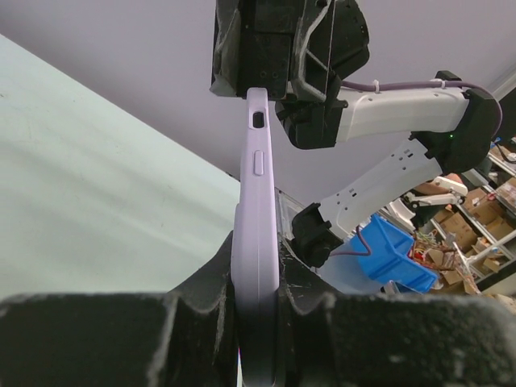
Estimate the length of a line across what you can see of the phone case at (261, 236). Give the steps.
Real size ≈ 1.3 cm
Edges: (233, 237), (277, 236)
Size in pixels = sqrt((277 - 233)^2 + (237 - 236)^2) = 44 px
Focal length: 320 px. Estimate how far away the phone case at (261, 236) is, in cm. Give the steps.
Depth = focal length * real size / size in pixels = 320 * 1.3 / 44 = 9.5 cm
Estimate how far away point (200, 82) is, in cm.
72.5
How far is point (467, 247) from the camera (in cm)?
368.7
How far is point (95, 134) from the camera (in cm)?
56.0
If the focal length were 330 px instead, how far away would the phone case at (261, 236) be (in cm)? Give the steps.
Depth = focal length * real size / size in pixels = 330 * 1.3 / 44 = 9.8 cm
